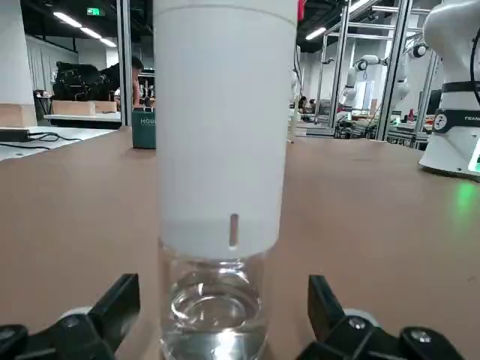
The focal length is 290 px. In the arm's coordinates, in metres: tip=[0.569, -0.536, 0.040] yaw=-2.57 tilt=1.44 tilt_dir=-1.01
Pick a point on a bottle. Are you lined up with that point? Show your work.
Bottle: at (223, 52)
Where the gripper would land, going straight down: (223, 350)
Error right in the picture ≈ -0.002 m
Error up in the picture ≈ -0.021 m, ignoring height (the point only appears above the landing spot because of the viewpoint)
Picture right, in the arm's axes = (cos(yaw), sin(yaw)) = (cos(-2.57), sin(-2.57)) = (-0.841, -0.541)
Picture up, in the arm's axes = (-sin(yaw), cos(yaw)) = (0.541, -0.841)
Move = error right · picture right + error up · picture up = -0.002 · (-0.841, -0.541) + (-0.021) · (0.541, -0.841) = (-0.010, 0.019) m
Target = tip + move = (0.569, -0.536) + (-0.010, 0.019) = (0.559, -0.517) m
Length of the move = √((-0.010)² + 0.019²) = 0.021 m
Lined up (within 0.02 m)? 0.021 ≥ 0.02, so no
